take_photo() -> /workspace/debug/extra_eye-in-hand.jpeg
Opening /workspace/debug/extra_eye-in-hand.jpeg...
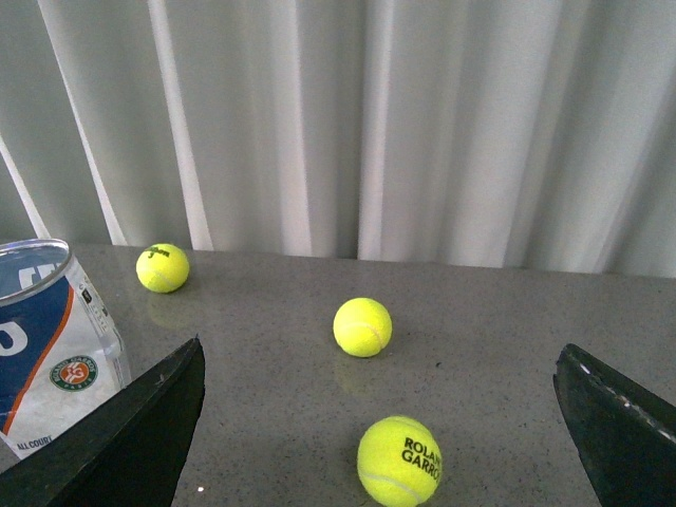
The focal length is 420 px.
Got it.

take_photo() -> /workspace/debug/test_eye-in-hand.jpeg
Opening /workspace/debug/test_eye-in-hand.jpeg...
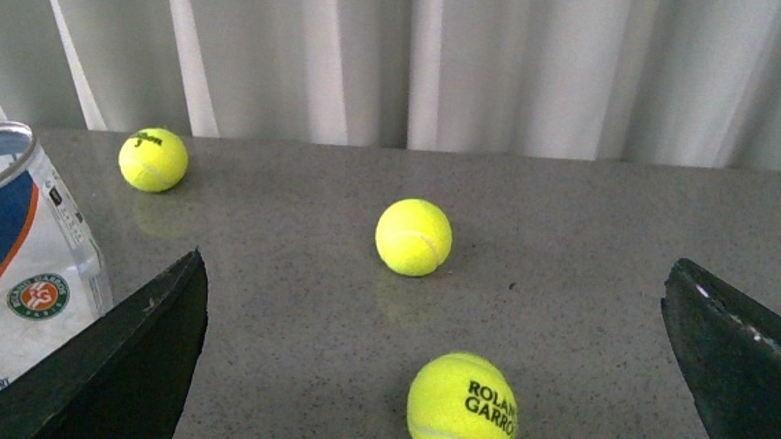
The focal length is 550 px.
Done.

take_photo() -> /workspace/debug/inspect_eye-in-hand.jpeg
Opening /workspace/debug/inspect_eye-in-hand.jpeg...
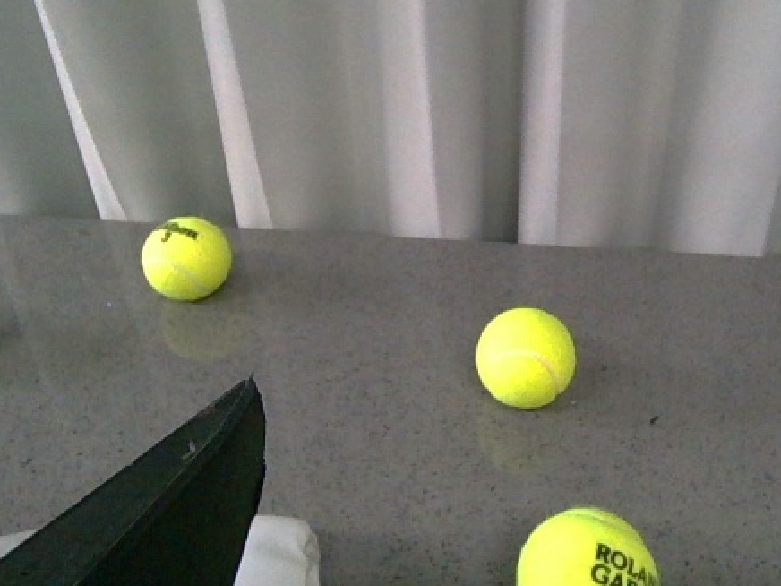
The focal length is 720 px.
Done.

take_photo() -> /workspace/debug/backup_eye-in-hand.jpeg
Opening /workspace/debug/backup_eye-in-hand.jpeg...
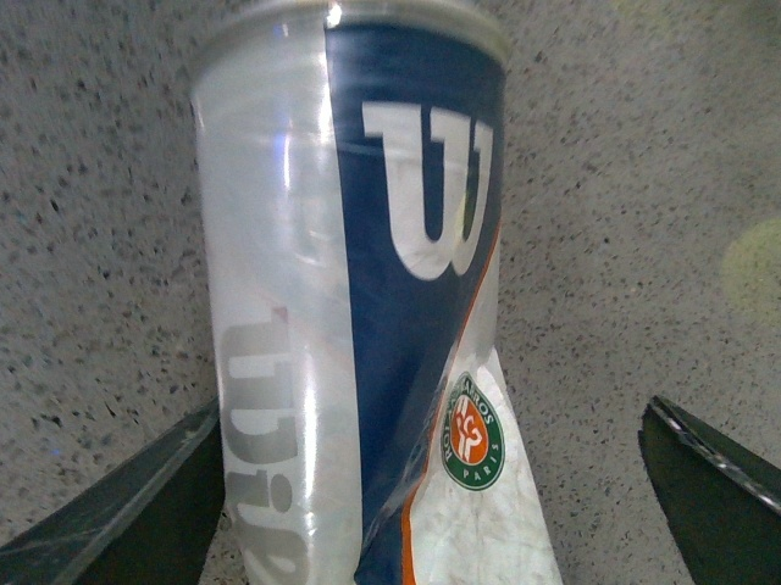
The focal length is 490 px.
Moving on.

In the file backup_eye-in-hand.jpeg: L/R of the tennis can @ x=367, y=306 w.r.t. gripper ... Left
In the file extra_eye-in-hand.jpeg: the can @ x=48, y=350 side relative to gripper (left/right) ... Left
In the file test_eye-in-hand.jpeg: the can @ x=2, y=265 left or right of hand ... Left
